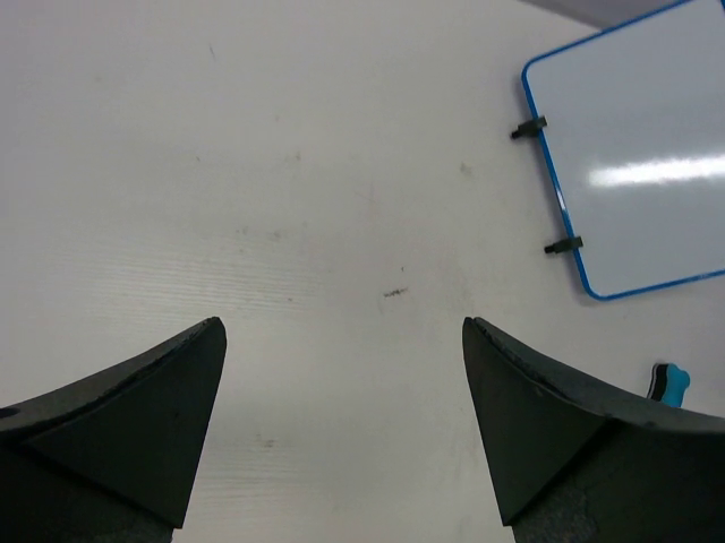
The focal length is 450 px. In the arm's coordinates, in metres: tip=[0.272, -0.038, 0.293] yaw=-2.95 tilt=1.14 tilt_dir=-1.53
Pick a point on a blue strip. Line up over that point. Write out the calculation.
Blue strip: at (582, 272)
Going straight down, the gripper lands at: (260, 359)
Offset right in the image ≈ 0.355 m
Offset up in the image ≈ 0.107 m
Image right, in the arm's axes = (cos(yaw), sin(yaw)) = (cos(-2.95), sin(-2.95)) = (-0.982, -0.190)
Image up, in the arm's axes = (-sin(yaw), cos(yaw)) = (0.190, -0.982)
Move = offset right · image right + offset up · image up = 0.355 · (-0.982, -0.190) + 0.107 · (0.190, -0.982) = (-0.328, -0.173) m
Goal = tip + move = (0.272, -0.038) + (-0.328, -0.173) = (-0.056, -0.211) m
Length of the move = √((-0.328)² + (-0.173)²) = 0.371 m
Already lined up (within 0.02 m)? 0.371 ≥ 0.02, so no
